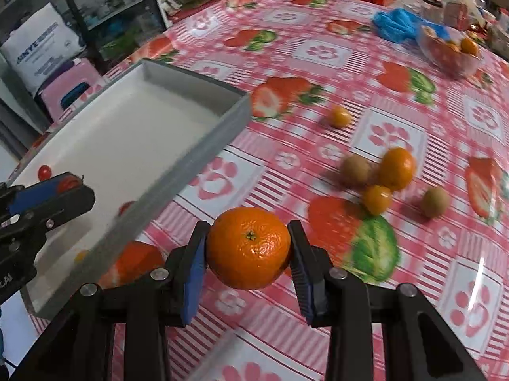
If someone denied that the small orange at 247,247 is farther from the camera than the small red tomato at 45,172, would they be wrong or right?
right
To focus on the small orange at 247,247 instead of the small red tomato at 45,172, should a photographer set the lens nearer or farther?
nearer
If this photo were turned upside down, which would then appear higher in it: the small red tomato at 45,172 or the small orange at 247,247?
the small orange
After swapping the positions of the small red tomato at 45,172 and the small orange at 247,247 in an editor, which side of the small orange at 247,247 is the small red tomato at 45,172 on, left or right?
right
